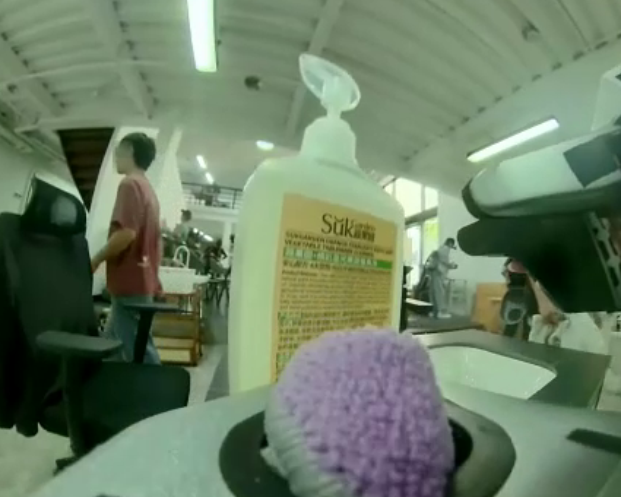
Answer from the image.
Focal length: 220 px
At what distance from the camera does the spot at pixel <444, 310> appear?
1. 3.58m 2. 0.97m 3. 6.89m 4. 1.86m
1. 3.58m
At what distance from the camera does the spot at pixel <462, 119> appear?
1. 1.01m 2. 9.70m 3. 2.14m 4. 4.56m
3. 2.14m
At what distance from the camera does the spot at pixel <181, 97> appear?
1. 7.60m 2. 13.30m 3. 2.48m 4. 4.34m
3. 2.48m
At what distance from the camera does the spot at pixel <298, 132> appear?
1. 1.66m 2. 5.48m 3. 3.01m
3. 3.01m
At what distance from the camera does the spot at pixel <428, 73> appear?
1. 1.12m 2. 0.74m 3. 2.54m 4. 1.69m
4. 1.69m
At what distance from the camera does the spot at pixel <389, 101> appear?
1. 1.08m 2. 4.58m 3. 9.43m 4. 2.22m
4. 2.22m
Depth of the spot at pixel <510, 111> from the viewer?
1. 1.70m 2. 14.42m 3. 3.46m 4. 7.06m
1. 1.70m
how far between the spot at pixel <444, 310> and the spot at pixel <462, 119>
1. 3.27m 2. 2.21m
1. 3.27m
